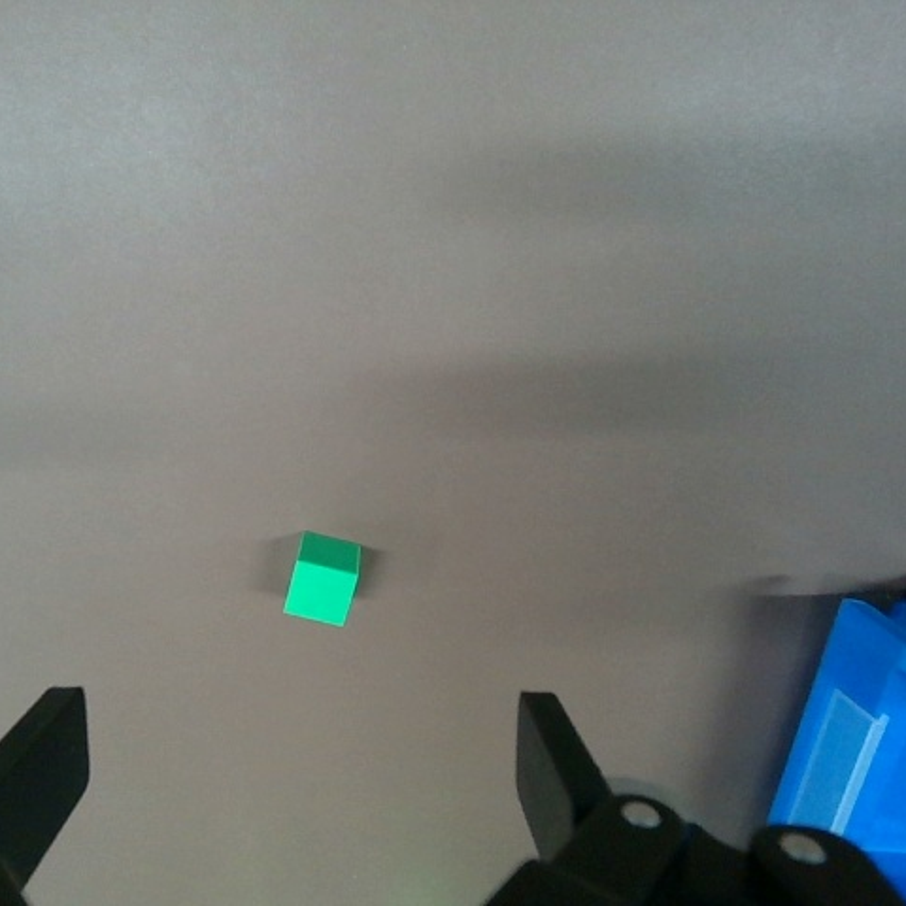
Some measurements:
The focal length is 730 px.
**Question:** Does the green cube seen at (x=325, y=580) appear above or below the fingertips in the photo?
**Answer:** Above

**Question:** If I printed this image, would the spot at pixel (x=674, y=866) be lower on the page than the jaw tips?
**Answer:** Yep

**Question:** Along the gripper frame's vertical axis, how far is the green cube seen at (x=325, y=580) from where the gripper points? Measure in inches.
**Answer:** 0.9 in down

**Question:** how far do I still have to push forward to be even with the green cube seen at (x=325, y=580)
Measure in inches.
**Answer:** ~9.1 in

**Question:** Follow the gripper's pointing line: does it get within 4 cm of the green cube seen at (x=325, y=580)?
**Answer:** Yep

